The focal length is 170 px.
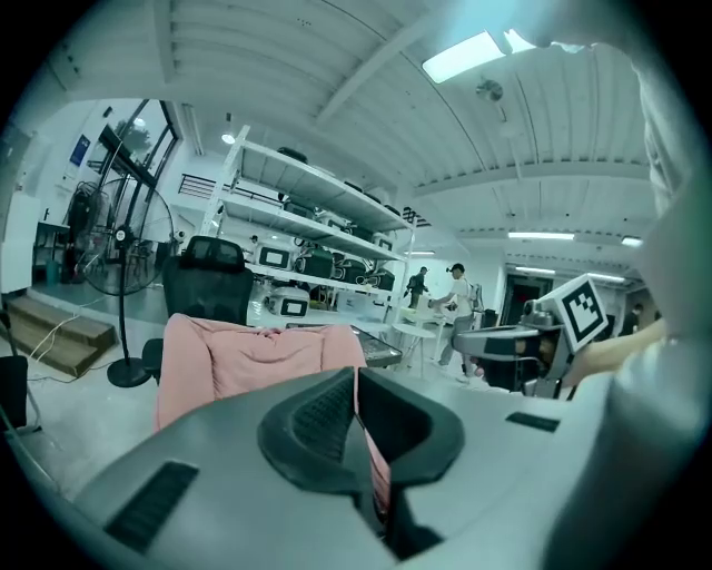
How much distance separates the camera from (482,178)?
176.5 cm

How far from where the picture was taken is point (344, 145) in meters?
1.772

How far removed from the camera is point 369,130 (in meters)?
1.643

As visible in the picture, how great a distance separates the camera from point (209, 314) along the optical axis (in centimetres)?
74.5

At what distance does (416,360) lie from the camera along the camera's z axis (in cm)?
269.1

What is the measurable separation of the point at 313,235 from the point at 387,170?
5.257 feet

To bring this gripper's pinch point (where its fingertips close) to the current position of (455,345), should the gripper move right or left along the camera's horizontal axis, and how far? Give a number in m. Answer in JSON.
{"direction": "right", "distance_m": 0.121}

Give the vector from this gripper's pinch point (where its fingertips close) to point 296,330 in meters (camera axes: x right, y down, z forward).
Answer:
(-0.228, 0.114, 0.480)

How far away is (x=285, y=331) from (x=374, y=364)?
1.868 feet

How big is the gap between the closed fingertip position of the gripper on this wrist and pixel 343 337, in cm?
56.7

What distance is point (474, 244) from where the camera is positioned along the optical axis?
414.2cm

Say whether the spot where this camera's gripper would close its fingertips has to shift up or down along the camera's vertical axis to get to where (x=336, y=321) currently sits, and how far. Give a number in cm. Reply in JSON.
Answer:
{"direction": "down", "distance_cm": 30.7}

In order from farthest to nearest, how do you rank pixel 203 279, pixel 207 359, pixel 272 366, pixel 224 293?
pixel 224 293, pixel 203 279, pixel 272 366, pixel 207 359

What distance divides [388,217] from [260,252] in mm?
1355

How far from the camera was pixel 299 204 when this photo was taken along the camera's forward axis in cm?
136.4

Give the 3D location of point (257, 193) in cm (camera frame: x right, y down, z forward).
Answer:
(-361.8, -336.9, 522.2)

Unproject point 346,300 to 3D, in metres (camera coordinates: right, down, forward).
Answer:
(-0.123, 0.195, 2.137)

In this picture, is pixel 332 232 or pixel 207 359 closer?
pixel 207 359

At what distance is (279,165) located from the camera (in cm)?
112.3

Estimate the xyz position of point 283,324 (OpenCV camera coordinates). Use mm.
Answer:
(-538, 293, 1167)

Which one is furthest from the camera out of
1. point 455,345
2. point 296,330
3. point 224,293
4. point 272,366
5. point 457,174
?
point 457,174

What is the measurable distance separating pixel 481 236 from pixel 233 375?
4.740m

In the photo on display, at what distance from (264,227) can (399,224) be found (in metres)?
1.510

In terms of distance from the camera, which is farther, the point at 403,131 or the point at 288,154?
the point at 403,131

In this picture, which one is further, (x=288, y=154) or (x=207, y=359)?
(x=288, y=154)

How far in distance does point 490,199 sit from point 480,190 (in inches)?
12.40

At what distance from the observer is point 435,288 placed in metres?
5.021
